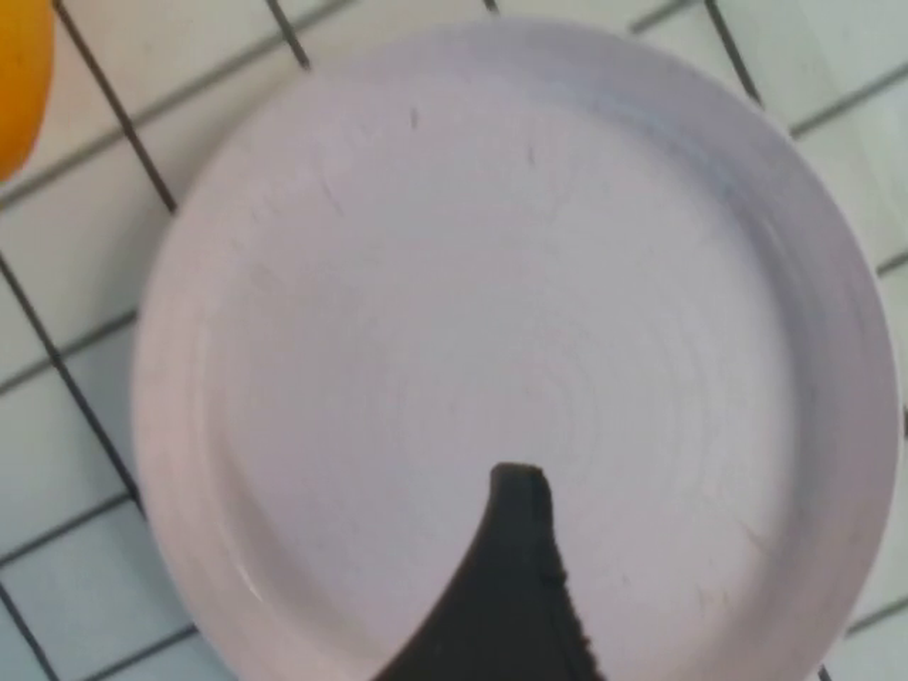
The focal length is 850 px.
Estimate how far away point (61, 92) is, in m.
0.238
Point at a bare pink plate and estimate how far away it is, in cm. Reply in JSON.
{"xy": [497, 283], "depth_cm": 23.6}
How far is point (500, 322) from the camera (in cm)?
23.7
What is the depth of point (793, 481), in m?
0.235
